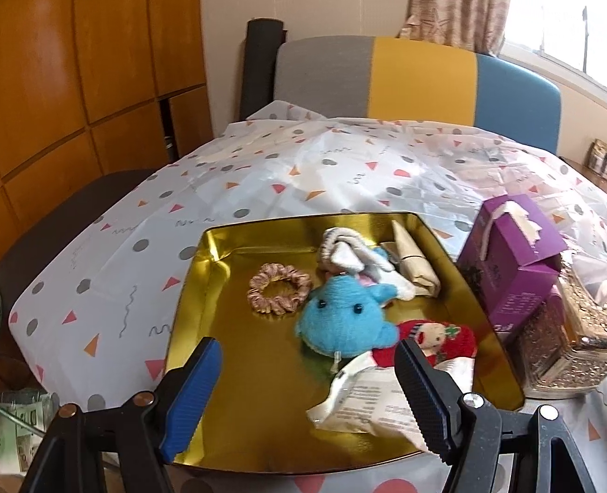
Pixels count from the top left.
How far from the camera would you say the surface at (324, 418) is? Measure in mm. 182 millimetres
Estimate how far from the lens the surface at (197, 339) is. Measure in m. 0.268 metres
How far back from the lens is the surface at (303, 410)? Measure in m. 0.211 metres
